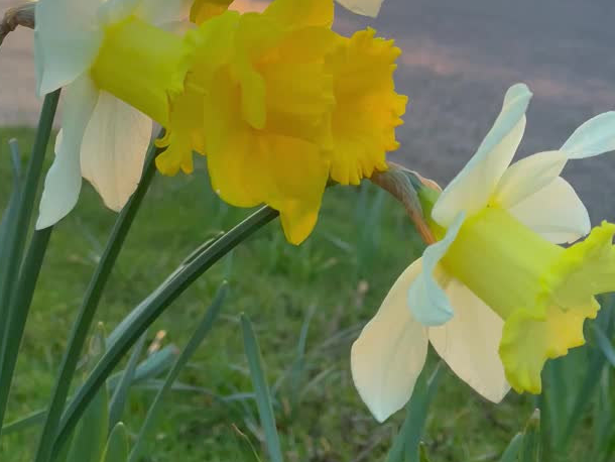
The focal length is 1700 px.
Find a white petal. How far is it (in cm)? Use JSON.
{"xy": [389, 352], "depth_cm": 34.3}
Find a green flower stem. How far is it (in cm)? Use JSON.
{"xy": [0, 385], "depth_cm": 39.4}
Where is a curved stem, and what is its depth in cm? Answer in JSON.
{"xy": [63, 389], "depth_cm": 38.0}
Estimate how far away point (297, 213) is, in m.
0.321
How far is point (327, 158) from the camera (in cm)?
31.9
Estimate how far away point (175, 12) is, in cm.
34.3
